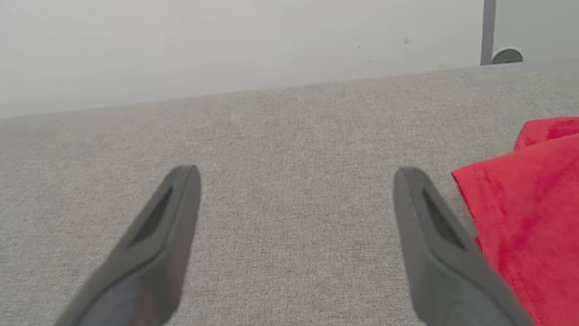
Question: What is the distance between the camera and the surface at (273, 96)? Tell me briefly.
Answer: The surface at (273, 96) has a depth from the camera of 476 mm.

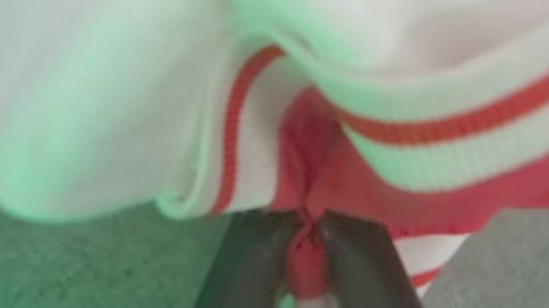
Question: What is the distance between the camera and the surface at (62, 260)? Tell me briefly.
Answer: The surface at (62, 260) has a depth from the camera of 87 mm.

